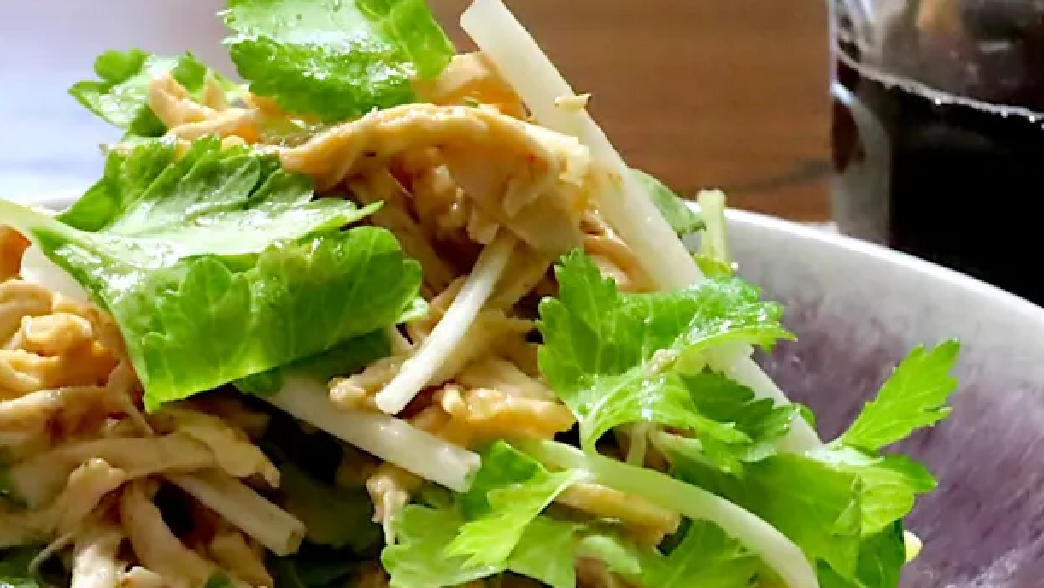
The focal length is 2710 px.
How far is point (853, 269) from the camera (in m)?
0.381
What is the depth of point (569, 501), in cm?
30.4
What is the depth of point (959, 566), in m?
0.356
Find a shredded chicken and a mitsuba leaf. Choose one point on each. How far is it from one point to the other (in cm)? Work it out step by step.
Shredded chicken: pixel (477, 151), depth: about 31.6 cm
Mitsuba leaf: pixel (222, 264), depth: about 30.6 cm
Difference across the image: about 3.3 cm
Depth difference = 31.6 - 30.6 = 1.0 cm
Straight-line distance = sqrt(difference across the image^2 + depth difference^2) = sqrt(3.3^2 + 1.0^2) = 3.4 cm
